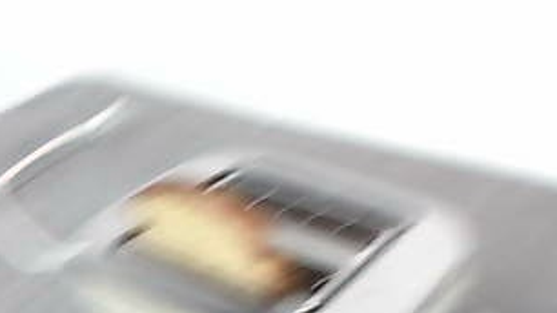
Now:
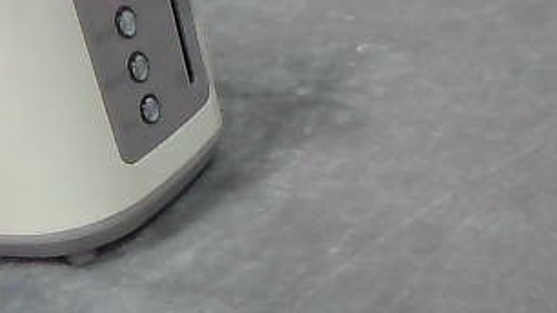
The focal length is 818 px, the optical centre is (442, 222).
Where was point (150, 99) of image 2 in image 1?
out of view
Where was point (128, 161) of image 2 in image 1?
out of view
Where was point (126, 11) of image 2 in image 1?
out of view
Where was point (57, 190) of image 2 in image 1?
out of view
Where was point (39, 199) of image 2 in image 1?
out of view
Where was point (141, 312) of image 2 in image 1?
out of view
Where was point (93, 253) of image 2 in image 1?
out of view
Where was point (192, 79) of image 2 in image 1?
out of view
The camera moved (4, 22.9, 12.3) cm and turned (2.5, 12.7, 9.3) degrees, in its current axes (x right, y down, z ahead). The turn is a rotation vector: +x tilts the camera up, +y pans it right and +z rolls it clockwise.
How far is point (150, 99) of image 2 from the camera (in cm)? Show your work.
Same point in image 1: out of view, so can't triangulate
Depth by eye ~ 38.5 cm
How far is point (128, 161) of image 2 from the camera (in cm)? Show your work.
Same point in image 1: out of view, so can't triangulate
Depth by eye ~ 37.7 cm
